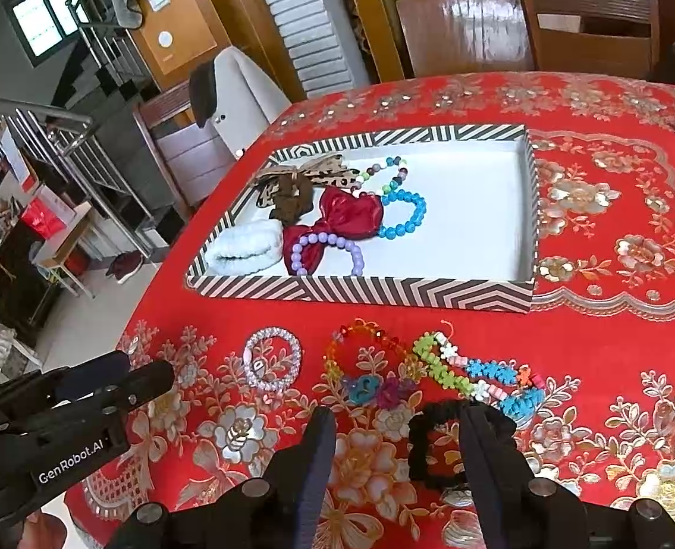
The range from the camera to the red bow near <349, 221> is 0.343 m.
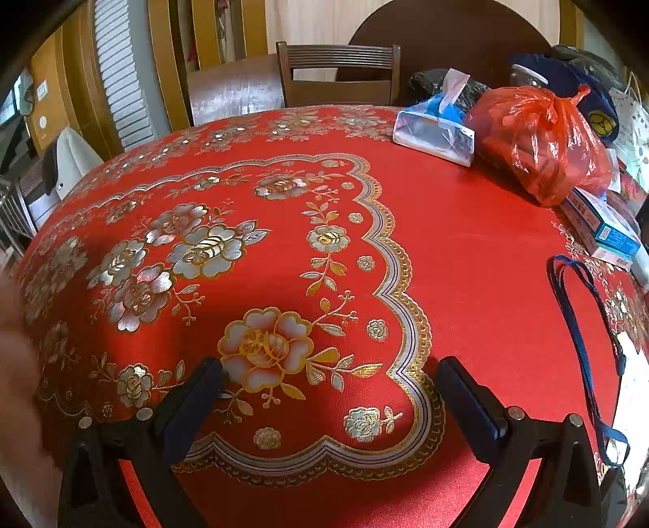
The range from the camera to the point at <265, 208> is 0.186 m.
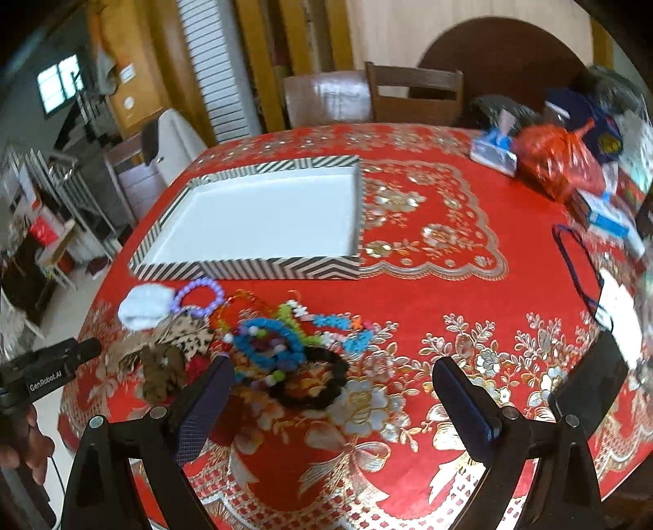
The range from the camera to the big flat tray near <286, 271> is 0.256 m.
